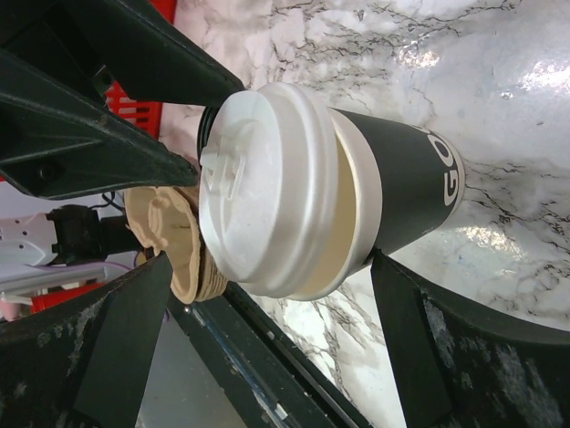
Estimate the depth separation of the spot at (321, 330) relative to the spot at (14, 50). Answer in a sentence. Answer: With the spot at (14, 50) set to zero depth, the spot at (321, 330) sits at 15.9 cm.
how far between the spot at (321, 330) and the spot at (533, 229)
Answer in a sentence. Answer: The distance from the spot at (321, 330) to the spot at (533, 229) is 18.3 cm.
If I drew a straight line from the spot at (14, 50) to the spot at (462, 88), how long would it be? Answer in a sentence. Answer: The real-world distance between the spot at (14, 50) and the spot at (462, 88) is approximately 21.5 cm.
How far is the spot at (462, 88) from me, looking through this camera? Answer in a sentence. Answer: The range from the camera to the spot at (462, 88) is 19.5 cm.
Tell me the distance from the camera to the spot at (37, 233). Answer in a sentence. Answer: Seen from the camera, the spot at (37, 233) lies at a depth of 47.9 cm.
